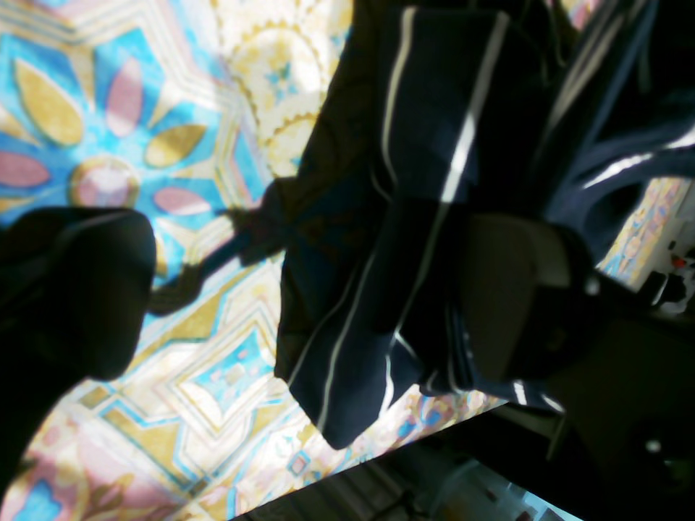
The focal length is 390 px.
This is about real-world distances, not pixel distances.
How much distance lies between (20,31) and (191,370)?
110 millimetres

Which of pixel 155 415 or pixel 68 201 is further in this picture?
pixel 155 415

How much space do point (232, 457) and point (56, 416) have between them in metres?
0.08

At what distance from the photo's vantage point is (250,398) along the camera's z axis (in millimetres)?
168

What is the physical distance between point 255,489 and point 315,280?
0.385 feet

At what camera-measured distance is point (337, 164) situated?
0.15 metres

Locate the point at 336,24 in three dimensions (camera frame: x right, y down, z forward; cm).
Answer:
(-0.4, -7.6, 12.7)

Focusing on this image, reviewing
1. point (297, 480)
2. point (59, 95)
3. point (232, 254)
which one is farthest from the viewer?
point (297, 480)

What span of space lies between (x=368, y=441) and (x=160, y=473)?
14.8 centimetres

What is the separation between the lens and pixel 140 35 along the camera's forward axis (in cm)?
9.2

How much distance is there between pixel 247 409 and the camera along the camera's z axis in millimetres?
170

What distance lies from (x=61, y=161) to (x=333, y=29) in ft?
0.29

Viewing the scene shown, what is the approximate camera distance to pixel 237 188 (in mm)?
125

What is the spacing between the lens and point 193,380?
144mm

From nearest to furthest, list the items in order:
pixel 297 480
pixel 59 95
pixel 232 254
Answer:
pixel 59 95, pixel 232 254, pixel 297 480

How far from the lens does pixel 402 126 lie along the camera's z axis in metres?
0.10

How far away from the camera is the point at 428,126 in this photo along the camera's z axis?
0.10 metres

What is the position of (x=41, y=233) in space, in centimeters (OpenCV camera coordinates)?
(-7.7, -0.7, 9.3)

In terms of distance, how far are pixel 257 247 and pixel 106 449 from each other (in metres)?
0.09

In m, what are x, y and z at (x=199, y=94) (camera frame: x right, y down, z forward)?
(-0.041, -0.046, 0.106)

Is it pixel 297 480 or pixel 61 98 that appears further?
pixel 297 480

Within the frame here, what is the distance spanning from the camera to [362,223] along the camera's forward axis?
0.17 metres
